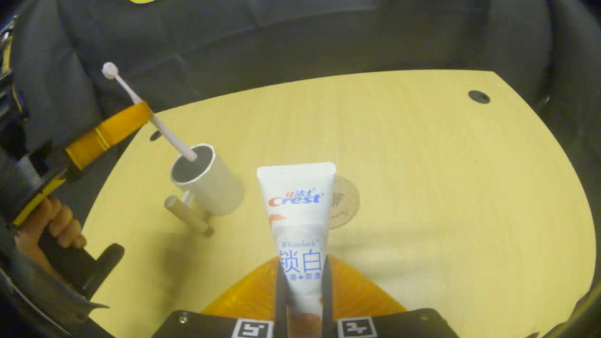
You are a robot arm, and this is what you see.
Prompt: Compare the depth of the spot at pixel (268, 45) and the toothpaste near (297, 223). Which is farther?
Response: the spot at pixel (268, 45)

Prompt: Depth-wise, which is further back, the spot at pixel (258, 73) or the spot at pixel (390, 211)?
Response: the spot at pixel (258, 73)

Prompt: Looking at this photo, what's the depth of the spot at pixel (329, 71)?
Response: 58.5 cm

Prompt: Give me the direct distance from the toothpaste near (297, 223) to the spot at pixel (390, 211).
Response: 22.1 cm

